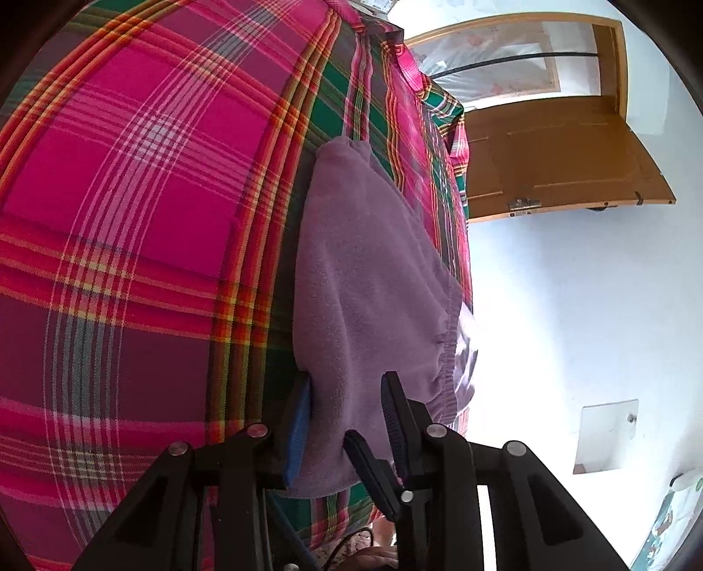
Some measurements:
### Depth check: is the open wooden door near (548,153) in front of the pink plaid bedspread near (145,197) from the camera's point of view? True or false?
False.

### Depth check: is the point at (344,118) in front of the folded purple fleece garment near (369,272) from the camera's point of view? True or false?
False.

### Depth check: is the point at (504,220) in front of the point at (161,396) from the camera's point of view? True or false?
False.

